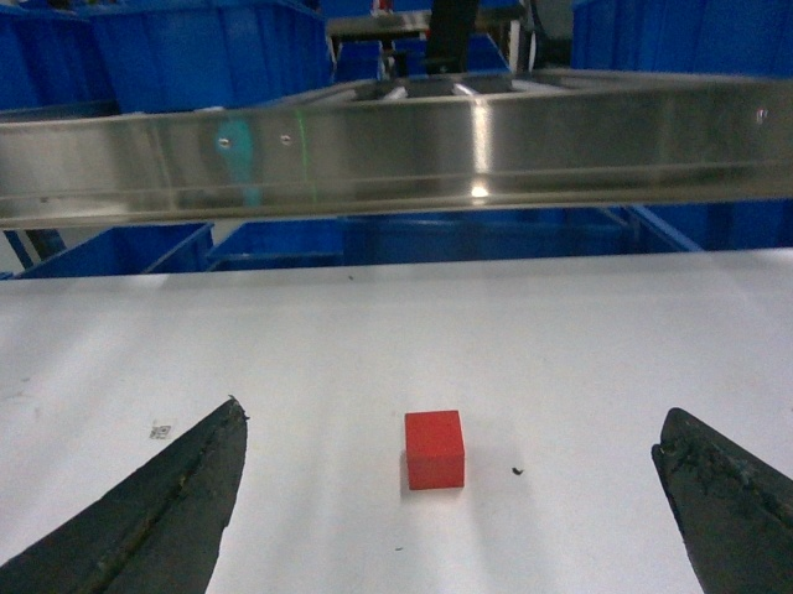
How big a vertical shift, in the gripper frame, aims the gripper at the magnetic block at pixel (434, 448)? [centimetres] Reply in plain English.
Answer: Aligning the fingers with the magnetic block at pixel (434, 448), as seen in the wrist camera, takes a vertical move of 15.3 cm down.
